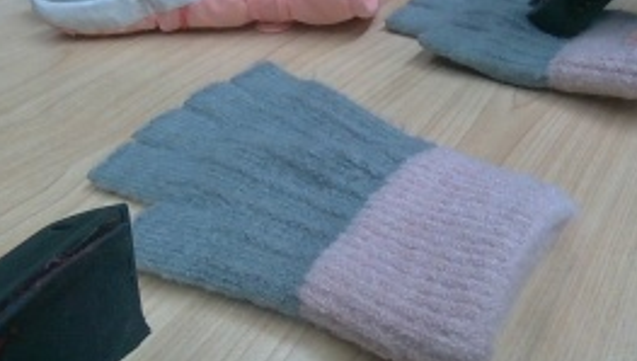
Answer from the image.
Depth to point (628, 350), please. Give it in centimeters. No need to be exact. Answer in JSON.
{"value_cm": 14}
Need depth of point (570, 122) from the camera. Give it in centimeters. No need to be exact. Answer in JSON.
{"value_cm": 22}
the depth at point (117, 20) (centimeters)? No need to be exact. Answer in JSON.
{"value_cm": 30}
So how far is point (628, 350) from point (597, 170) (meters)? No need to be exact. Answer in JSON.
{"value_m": 0.08}
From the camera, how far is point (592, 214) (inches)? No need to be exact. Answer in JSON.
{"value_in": 7}
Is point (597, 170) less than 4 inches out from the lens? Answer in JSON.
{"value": false}
